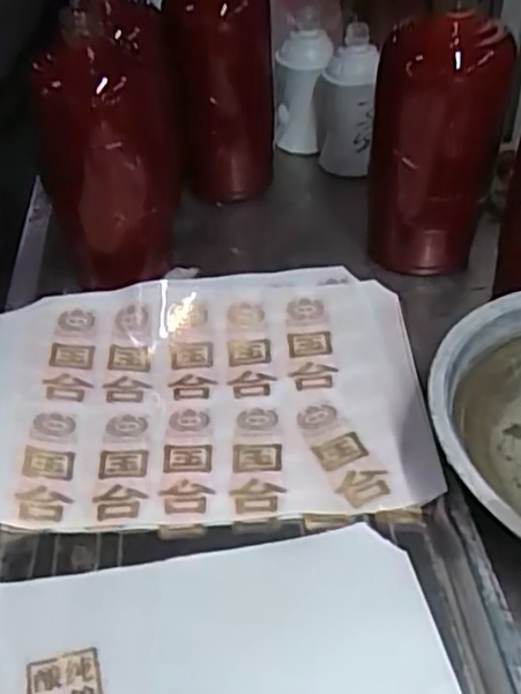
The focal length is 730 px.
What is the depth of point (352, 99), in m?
0.639
